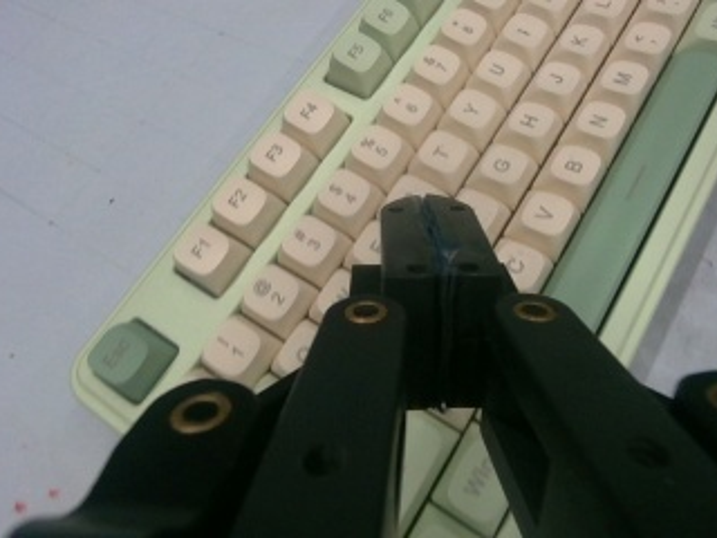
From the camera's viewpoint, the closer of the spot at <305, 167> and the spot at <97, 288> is the spot at <305, 167>.
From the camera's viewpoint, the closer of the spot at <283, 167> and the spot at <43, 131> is the spot at <283, 167>.
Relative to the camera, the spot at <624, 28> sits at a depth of 0.165 metres.
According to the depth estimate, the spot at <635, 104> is 0.149 metres from the camera.
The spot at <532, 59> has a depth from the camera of 0.163 metres.
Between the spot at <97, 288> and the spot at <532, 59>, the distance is 0.186 metres.
